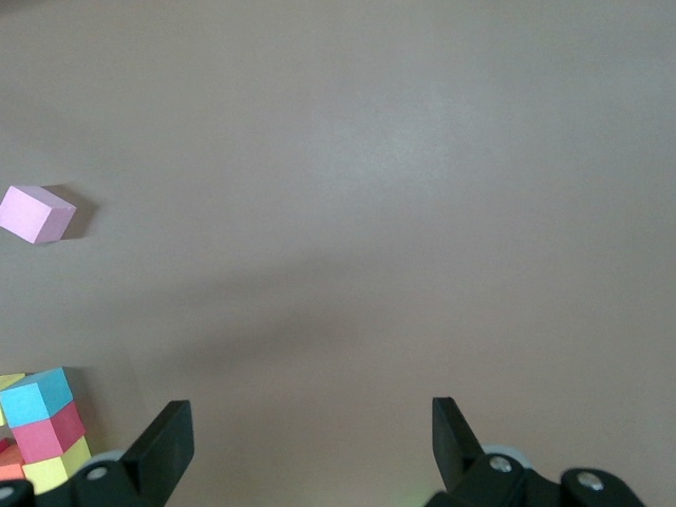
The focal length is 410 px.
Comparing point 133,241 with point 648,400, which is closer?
point 133,241

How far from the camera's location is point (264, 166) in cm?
62.3

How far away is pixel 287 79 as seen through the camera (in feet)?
1.99

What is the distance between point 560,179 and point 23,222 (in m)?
0.79

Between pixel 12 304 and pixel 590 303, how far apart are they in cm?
92.8

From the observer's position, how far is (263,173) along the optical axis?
62.4cm

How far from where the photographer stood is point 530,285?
25.74 inches

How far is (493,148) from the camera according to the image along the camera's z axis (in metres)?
0.62

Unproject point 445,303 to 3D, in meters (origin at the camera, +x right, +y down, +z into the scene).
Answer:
(0.168, 0.078, 0.655)

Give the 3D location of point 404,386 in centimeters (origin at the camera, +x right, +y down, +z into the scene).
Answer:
(10.5, 21.5, 67.2)

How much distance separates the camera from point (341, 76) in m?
0.61

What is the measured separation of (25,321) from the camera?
2.121 ft

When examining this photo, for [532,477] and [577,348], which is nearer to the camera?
[532,477]

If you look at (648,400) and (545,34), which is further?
(648,400)

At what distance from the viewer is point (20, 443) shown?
61.3 centimetres

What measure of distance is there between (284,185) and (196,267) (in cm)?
18.9

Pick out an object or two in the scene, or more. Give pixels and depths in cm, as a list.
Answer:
- pink cube (36, 213): 56.3 cm

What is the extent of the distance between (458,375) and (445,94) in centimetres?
44.6
